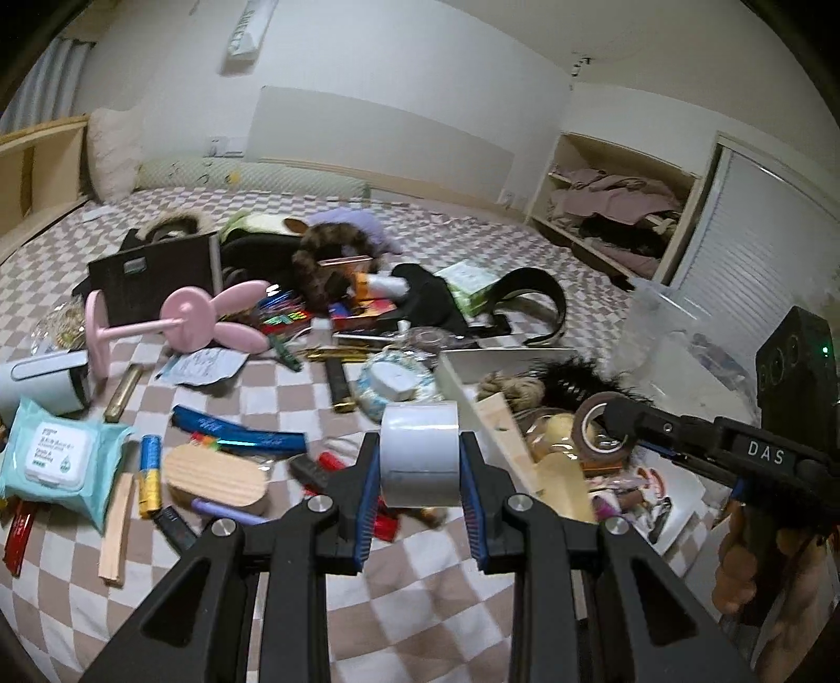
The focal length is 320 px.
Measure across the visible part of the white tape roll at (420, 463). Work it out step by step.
Physical span: about 4.0 cm
Edges: (419, 403), (420, 508)
Span in pixels = sqrt((420 - 419)^2 + (508 - 403)^2) = 105 px
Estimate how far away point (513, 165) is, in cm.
131.8
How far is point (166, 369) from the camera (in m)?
0.281
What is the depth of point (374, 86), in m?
0.895
